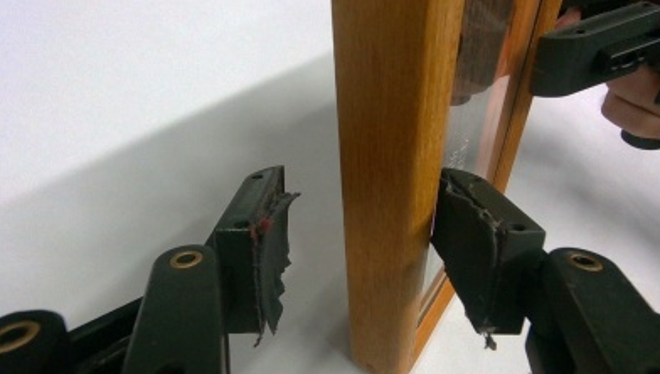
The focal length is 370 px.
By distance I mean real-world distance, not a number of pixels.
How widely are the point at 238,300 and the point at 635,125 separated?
0.732ft

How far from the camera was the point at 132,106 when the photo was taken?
188 mm

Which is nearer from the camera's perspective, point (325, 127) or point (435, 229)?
point (435, 229)

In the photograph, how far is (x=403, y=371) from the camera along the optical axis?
0.429 feet

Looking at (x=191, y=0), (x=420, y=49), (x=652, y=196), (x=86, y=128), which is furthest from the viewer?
(x=652, y=196)

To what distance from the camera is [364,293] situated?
0.10 m

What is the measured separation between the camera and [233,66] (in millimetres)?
228

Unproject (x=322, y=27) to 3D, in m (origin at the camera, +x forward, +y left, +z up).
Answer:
(0.284, 0.006, 0.124)

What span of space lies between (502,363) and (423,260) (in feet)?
0.39

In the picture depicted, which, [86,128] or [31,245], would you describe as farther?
[86,128]

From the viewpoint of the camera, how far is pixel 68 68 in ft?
0.62

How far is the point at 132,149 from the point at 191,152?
27 mm

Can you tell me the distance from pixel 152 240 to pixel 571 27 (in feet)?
0.57

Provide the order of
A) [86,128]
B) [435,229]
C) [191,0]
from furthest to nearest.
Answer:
[191,0] → [86,128] → [435,229]

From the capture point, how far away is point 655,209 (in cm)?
28.8

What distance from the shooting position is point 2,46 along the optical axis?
18.4 cm

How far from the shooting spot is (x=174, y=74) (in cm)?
20.9

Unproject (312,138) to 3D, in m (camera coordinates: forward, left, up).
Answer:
(0.215, 0.010, 0.028)

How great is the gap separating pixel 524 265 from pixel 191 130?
0.17 meters

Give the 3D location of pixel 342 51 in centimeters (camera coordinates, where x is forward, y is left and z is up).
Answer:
(6.9, -0.2, 2.6)

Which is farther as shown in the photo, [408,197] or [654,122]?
[654,122]

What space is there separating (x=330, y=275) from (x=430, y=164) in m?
0.11

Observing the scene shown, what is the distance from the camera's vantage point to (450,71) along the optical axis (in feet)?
0.23
